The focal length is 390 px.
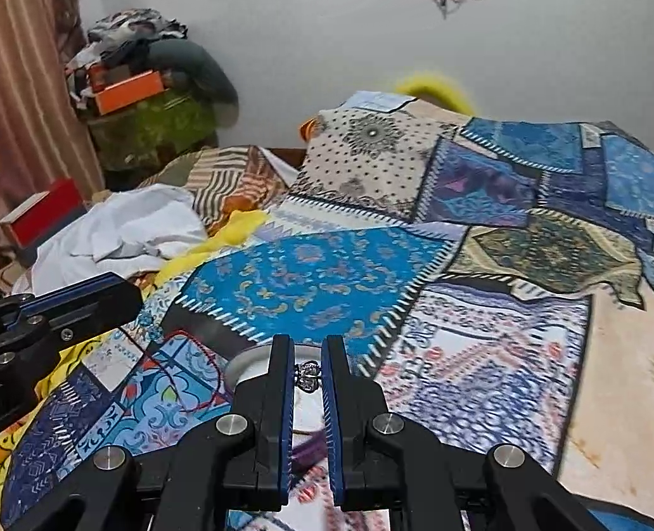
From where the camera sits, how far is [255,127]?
1741mm

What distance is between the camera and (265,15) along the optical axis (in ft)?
4.485

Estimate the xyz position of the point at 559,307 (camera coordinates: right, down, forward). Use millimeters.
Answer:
(198, 36, 290)

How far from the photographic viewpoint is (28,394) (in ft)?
0.287

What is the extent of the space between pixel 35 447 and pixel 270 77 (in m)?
1.614

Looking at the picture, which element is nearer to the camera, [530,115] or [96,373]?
[96,373]

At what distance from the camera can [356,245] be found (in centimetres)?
46.1

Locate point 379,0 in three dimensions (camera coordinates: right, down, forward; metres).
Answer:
(0.208, -0.958, 1.184)

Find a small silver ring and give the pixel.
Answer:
(308, 376)

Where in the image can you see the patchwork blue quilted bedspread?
(597, 327)

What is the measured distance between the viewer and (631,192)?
0.521 meters

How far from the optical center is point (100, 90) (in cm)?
129.7

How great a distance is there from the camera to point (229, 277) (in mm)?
395

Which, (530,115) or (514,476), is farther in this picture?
(530,115)

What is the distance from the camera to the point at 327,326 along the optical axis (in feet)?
1.168

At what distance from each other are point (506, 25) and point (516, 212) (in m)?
1.027

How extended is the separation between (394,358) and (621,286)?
0.251m

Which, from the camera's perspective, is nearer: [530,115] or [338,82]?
[530,115]

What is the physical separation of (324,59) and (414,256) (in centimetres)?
126.6
